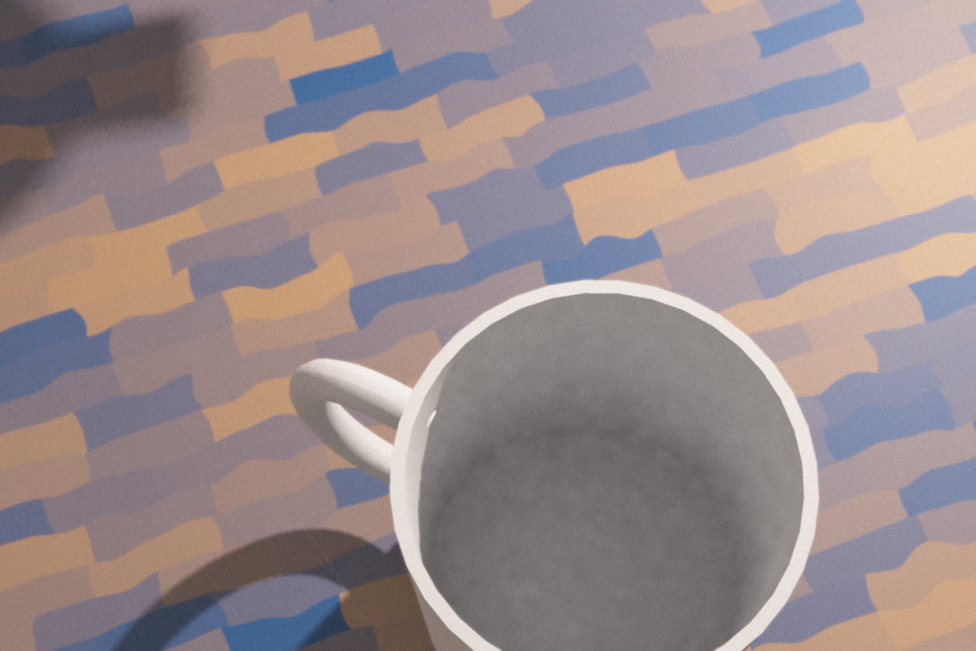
The depth of the mug seen at (x=586, y=473) is 42.8cm.
Measured from the camera, pixel (x=521, y=69) is 47.8cm away.
In camera coordinates, pixel (x=65, y=395) has a depth of 44.3cm.
As far as I can tell, pixel (x=431, y=104) is 47.4cm from the camera.
In this photo, of pixel (x=489, y=566) and pixel (x=797, y=577), the more distant one is pixel (x=489, y=566).
